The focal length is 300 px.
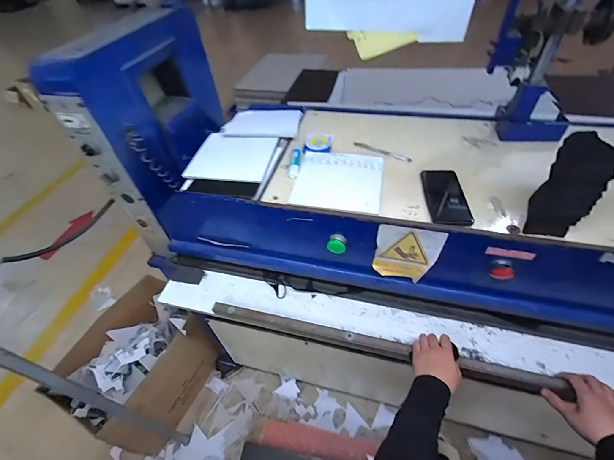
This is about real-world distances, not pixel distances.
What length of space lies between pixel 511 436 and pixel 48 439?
2072mm

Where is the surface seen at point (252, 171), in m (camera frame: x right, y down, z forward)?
(-0.154, -0.166, 0.846)

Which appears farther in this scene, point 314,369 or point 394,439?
point 314,369

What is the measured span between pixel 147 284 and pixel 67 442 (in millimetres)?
809

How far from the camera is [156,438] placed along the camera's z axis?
128.9cm

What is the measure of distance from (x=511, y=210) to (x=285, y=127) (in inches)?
24.99

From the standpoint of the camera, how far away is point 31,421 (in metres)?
1.434

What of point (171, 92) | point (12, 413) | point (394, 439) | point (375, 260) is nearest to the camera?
point (394, 439)

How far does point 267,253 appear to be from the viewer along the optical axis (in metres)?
0.781

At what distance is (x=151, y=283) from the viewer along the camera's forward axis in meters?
1.489

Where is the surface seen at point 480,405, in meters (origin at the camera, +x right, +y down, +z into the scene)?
(0.733, 0.741, 1.281)

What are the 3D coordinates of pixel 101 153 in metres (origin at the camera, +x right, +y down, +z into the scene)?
(-0.438, -0.163, 0.641)

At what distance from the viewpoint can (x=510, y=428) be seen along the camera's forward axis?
1.243 meters

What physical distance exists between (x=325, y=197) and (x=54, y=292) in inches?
88.01

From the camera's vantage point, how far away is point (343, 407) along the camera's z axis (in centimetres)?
148.5

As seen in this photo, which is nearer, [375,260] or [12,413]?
[375,260]

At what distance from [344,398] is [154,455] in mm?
909

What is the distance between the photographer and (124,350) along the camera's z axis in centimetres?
127.5

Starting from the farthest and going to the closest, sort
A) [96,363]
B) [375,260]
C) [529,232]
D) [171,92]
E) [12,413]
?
[12,413] > [96,363] > [171,92] > [375,260] > [529,232]

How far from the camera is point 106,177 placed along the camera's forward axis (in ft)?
2.270

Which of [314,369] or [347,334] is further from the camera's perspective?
[314,369]

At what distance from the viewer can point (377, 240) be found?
628 millimetres

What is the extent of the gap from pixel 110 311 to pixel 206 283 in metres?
0.866
